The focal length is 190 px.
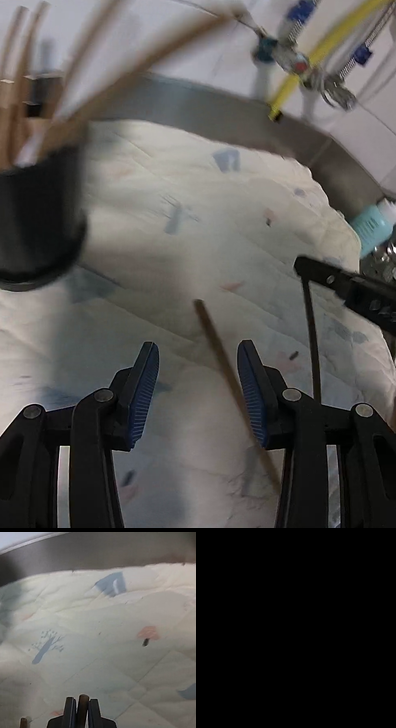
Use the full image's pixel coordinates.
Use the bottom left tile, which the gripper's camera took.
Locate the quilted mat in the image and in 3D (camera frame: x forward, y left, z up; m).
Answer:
(139, 633), at (0.235, -0.054, -0.004)

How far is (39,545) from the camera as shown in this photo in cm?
26.0

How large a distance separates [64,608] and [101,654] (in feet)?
0.36

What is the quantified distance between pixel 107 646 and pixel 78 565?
0.15m

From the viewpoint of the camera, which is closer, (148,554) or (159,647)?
(159,647)

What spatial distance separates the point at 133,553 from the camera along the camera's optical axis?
290 mm

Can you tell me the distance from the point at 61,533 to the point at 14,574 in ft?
0.35

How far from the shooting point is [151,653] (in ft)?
0.70

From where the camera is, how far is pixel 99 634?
244 millimetres

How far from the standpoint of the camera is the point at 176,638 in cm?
22.0

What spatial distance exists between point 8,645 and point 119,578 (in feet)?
0.66

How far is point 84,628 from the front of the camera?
0.840 feet

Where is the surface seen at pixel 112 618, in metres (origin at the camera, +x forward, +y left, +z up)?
(0.259, -0.020, 0.017)

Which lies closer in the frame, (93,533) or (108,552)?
(93,533)

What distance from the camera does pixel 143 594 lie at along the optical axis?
278mm

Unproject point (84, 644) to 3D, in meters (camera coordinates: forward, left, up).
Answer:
(0.238, 0.018, -0.019)

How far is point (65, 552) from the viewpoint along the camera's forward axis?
0.903 ft
